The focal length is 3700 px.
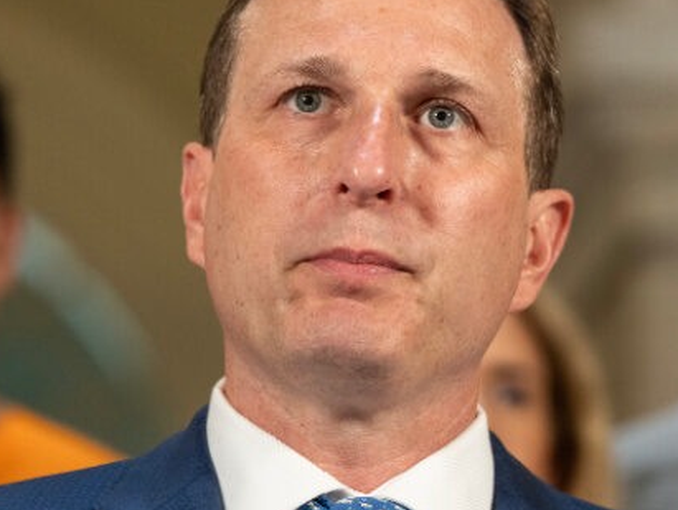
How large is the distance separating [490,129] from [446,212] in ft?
0.55

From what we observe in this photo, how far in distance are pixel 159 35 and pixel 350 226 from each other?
19.0ft

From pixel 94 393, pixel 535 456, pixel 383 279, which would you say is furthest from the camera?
pixel 94 393

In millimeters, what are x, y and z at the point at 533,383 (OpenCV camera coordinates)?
(337, 223, 6411)

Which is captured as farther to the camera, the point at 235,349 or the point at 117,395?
the point at 117,395

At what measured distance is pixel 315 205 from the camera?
11.6 ft

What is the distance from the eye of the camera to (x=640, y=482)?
24.5ft

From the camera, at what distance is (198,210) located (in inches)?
153

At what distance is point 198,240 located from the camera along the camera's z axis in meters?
3.87

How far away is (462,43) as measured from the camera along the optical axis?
3732 millimetres

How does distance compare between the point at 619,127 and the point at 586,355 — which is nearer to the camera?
the point at 586,355

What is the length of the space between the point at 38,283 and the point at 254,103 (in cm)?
437

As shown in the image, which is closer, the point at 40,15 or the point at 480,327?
the point at 480,327

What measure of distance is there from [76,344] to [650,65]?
186 centimetres

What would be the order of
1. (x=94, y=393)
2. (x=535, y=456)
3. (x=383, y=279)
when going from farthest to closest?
(x=94, y=393), (x=535, y=456), (x=383, y=279)

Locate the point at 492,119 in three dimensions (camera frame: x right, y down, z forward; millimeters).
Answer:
(155, -137, 3747)

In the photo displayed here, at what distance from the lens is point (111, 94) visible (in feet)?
29.4

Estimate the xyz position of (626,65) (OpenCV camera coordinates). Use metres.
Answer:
(0.72, -0.47, 9.26)

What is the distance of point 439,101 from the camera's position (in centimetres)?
369

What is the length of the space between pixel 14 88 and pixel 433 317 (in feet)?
14.6

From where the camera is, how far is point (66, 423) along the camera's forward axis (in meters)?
7.35

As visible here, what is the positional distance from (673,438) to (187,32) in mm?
2003

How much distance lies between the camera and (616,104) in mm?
9200
